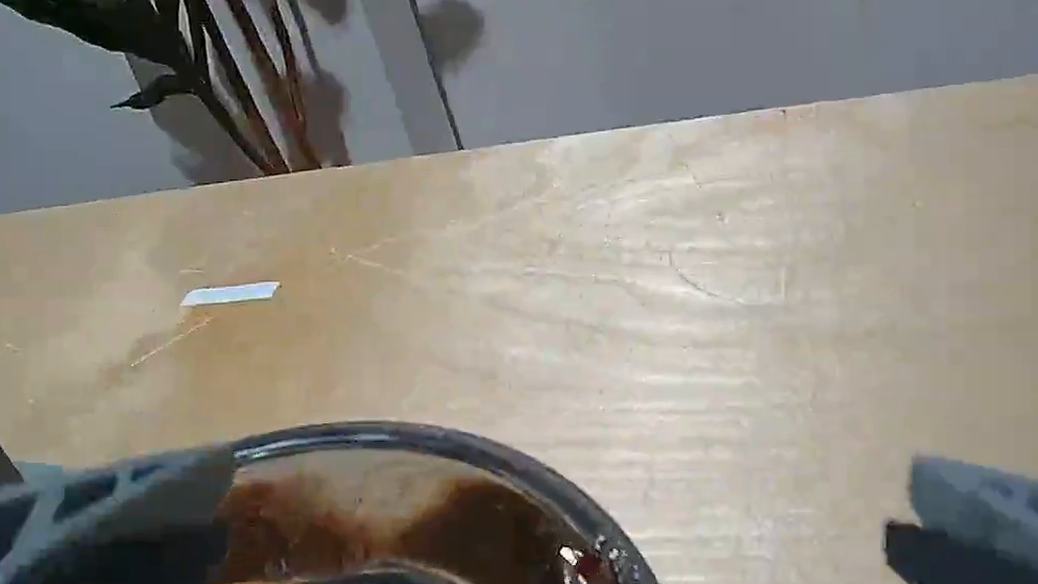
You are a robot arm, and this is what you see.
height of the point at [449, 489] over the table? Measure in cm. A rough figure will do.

roughly 3 centimetres

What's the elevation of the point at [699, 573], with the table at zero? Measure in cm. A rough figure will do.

roughly 0 centimetres

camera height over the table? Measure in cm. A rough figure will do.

roughly 19 centimetres

